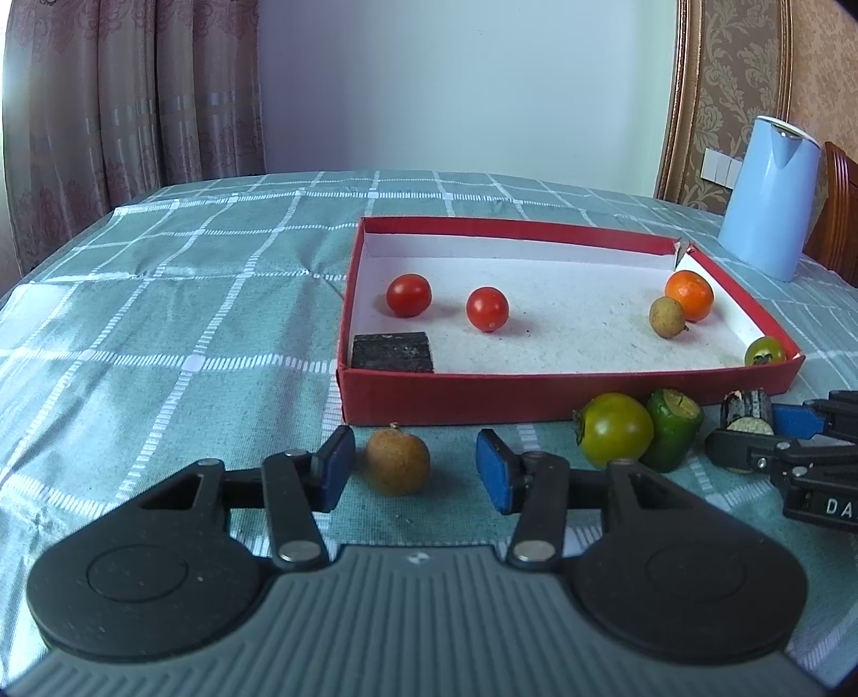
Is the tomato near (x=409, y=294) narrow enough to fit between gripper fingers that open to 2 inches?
yes
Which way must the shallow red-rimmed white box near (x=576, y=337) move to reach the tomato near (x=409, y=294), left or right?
left
